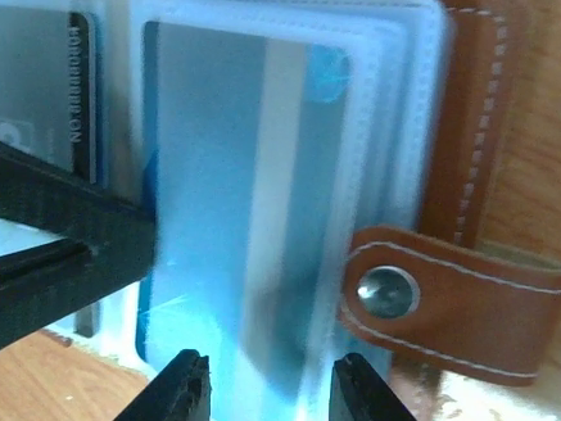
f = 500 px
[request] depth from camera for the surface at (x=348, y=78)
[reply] approximately 84 mm
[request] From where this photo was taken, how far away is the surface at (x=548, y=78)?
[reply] approximately 83 mm
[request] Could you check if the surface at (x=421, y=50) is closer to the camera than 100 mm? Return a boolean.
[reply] true
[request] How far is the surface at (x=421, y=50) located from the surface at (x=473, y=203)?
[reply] approximately 28 mm
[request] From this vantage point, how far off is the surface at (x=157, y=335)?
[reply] approximately 124 mm
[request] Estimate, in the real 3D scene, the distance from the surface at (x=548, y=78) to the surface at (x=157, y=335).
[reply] approximately 100 mm
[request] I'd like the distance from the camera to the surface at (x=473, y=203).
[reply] approximately 88 mm
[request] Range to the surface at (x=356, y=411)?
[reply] approximately 72 mm
